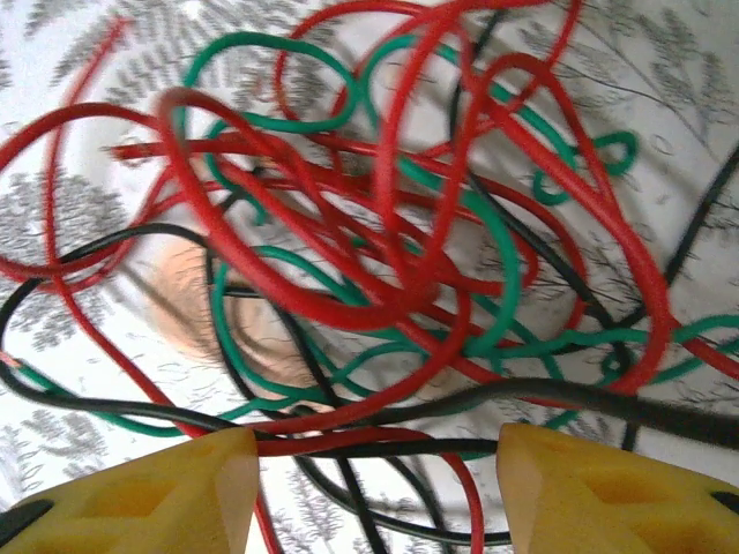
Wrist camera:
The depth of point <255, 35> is 5 in.
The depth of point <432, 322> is 5 in.
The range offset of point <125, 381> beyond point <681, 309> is 1 in.
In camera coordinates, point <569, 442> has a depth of 3 in.
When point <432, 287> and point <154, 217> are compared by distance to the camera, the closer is point <432, 287>.
